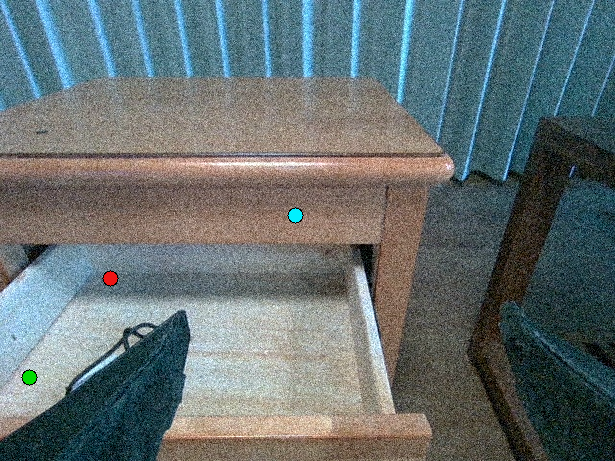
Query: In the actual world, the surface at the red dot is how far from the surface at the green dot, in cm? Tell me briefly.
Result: Around 15.4 cm, point to point.
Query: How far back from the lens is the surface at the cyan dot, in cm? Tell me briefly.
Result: It's about 34.9 cm away.
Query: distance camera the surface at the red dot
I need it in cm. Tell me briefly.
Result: Somewhere near 50.0 cm.
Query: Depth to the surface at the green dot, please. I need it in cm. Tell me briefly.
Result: Estimated at 37.1 cm.
